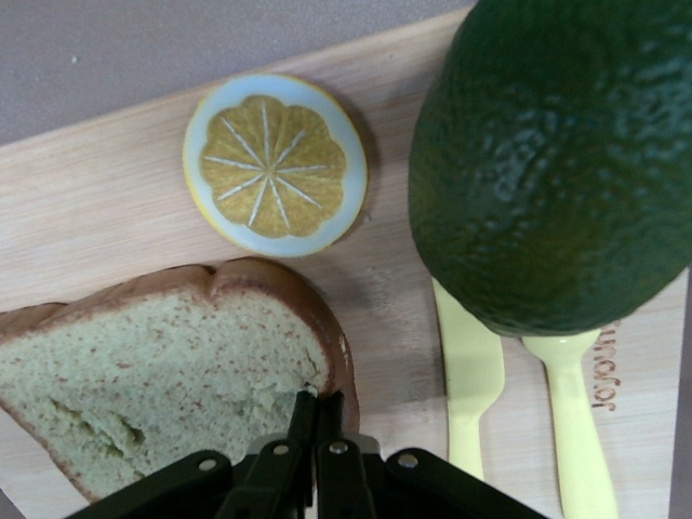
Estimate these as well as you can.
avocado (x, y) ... (553, 162)
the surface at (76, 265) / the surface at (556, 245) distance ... 165 millimetres
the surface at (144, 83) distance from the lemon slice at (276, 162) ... 55 millimetres
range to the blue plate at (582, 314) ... not in this picture
